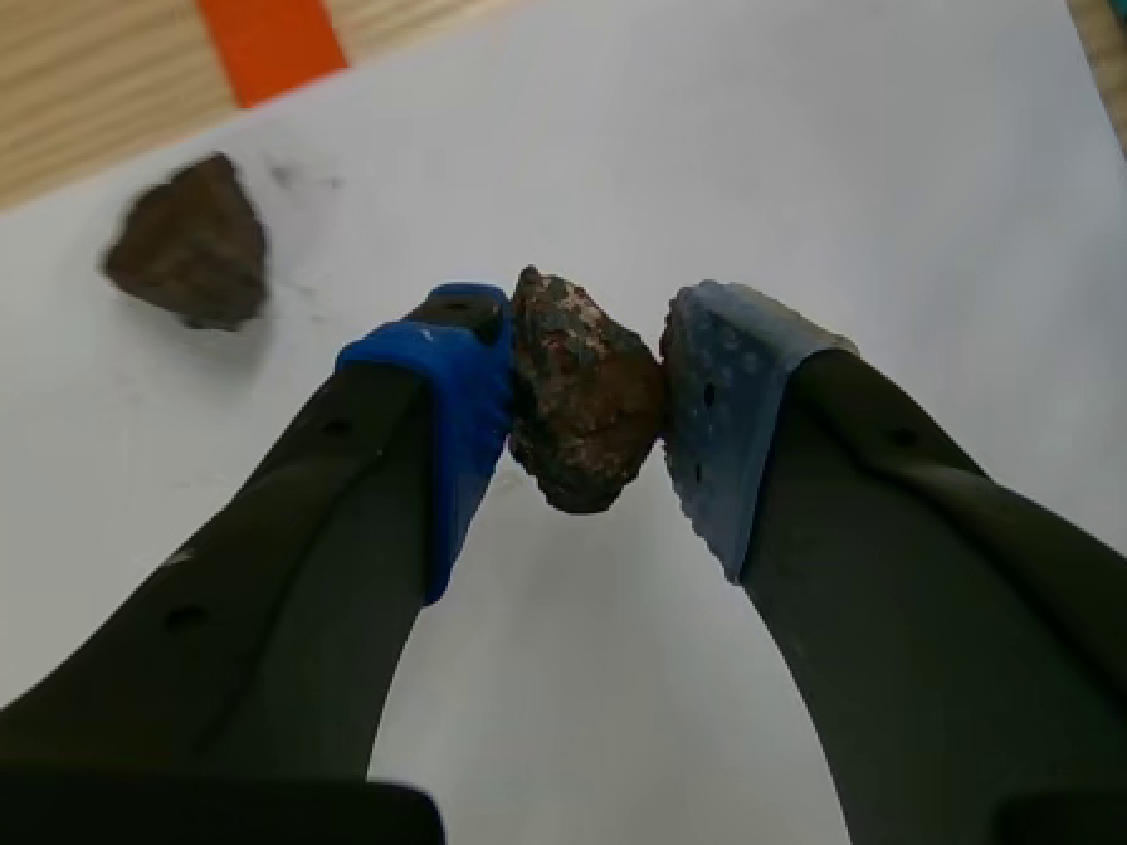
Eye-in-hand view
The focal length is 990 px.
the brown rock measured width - 22 mm.
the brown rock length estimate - 32 mm.
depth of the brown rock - 140 mm.
